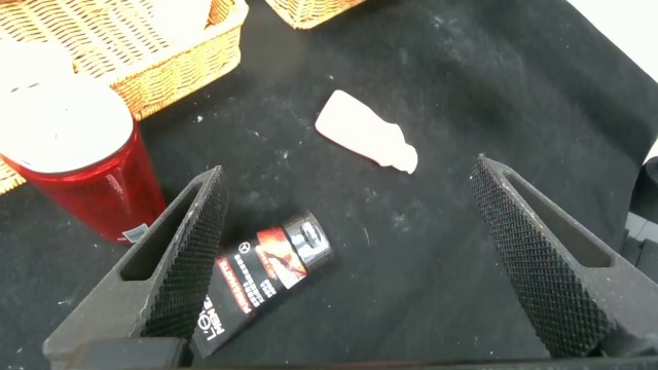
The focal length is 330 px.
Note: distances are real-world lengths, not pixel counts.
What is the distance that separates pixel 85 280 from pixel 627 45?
2.923 ft

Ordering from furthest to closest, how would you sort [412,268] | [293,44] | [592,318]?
[293,44]
[412,268]
[592,318]

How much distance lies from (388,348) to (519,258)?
0.238 m

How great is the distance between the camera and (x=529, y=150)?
444mm

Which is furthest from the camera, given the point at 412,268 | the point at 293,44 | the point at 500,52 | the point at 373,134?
the point at 500,52

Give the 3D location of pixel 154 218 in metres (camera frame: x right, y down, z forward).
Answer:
(-0.128, 0.026, 0.252)

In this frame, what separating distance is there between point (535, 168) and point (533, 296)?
41.5 cm

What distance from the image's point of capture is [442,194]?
1.237 ft

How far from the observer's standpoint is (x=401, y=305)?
314mm

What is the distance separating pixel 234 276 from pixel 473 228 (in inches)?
10.39

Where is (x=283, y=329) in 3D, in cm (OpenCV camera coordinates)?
(-3.3, 12.2, 27.8)

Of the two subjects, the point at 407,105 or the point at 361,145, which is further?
the point at 407,105

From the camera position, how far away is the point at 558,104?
0.498 metres

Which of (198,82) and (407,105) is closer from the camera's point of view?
(198,82)

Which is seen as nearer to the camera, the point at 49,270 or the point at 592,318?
the point at 592,318

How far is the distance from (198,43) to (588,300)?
31.2 centimetres

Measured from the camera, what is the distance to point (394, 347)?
0.297 meters

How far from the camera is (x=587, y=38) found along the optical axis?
0.591m

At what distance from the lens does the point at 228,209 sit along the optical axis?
30.4cm

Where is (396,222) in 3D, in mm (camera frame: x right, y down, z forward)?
(77, 40, 348)

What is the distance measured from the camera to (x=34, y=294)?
0.787 feet

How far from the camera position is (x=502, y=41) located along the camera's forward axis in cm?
52.0

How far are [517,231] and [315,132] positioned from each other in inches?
11.16
